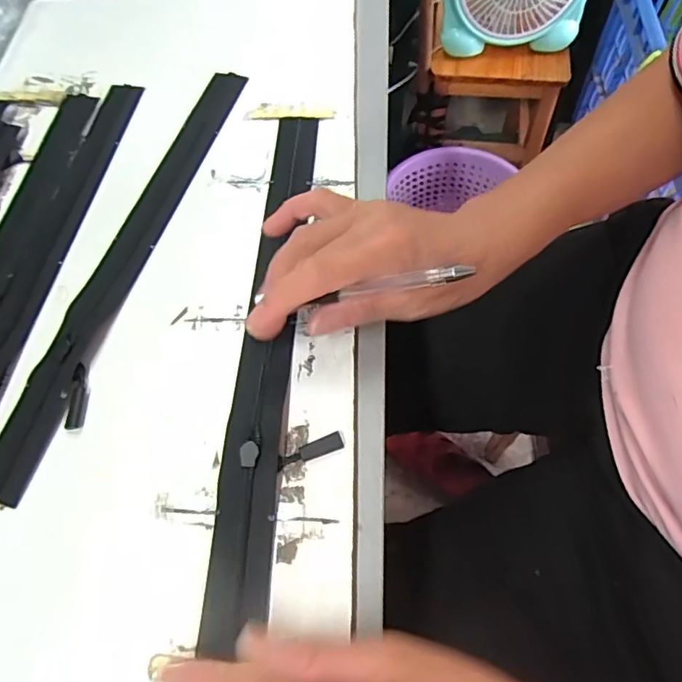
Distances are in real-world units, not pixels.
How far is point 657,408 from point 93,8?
588 mm

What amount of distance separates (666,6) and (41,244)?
3.553ft

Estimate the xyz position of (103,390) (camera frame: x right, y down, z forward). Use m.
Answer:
(-0.140, 0.029, 0.314)

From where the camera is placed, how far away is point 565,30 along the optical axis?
0.848m

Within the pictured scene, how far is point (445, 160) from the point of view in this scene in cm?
100.6

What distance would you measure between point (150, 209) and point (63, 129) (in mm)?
128

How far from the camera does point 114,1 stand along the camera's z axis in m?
0.496

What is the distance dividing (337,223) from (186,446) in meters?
0.152

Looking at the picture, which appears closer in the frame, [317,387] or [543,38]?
[317,387]

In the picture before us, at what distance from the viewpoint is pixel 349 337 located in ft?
1.055

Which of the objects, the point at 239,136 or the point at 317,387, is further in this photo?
the point at 239,136

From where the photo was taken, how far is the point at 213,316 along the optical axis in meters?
0.336

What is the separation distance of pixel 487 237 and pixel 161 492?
227 mm

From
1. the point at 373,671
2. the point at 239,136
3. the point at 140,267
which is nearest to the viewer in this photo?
the point at 373,671

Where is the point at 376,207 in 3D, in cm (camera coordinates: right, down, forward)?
(2.0, -7.8, 30.7)

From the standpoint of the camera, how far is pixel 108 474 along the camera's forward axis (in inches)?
11.56

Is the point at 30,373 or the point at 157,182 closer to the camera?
the point at 30,373

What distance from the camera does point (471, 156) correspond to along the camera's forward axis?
1001 mm

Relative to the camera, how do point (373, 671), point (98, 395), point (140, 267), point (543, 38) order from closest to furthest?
point (373, 671), point (98, 395), point (140, 267), point (543, 38)

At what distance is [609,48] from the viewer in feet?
3.194

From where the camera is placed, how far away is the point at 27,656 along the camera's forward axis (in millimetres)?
258

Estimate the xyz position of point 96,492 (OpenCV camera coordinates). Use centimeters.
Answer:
(-13.2, 8.1, 29.0)

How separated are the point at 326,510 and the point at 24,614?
15.6 centimetres
